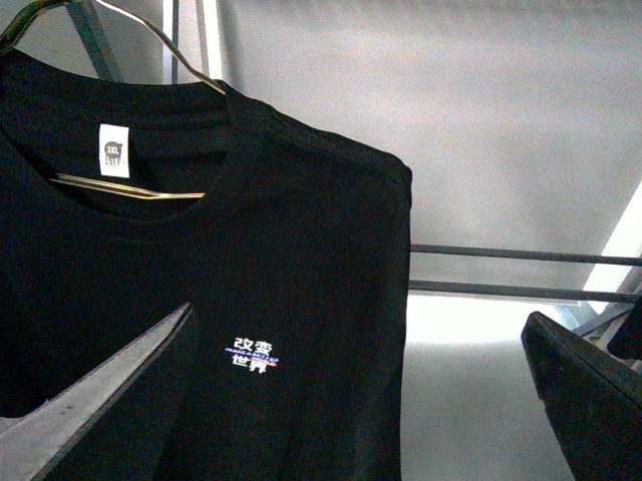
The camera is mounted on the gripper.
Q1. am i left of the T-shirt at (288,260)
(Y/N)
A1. N

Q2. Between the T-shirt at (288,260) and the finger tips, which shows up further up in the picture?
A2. the T-shirt at (288,260)

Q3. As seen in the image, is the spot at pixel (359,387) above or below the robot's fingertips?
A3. below

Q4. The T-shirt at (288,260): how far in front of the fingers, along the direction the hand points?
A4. 16.9 centimeters

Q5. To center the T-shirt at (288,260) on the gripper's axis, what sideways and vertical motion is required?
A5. left: 3.2 centimeters and down: 8.4 centimeters

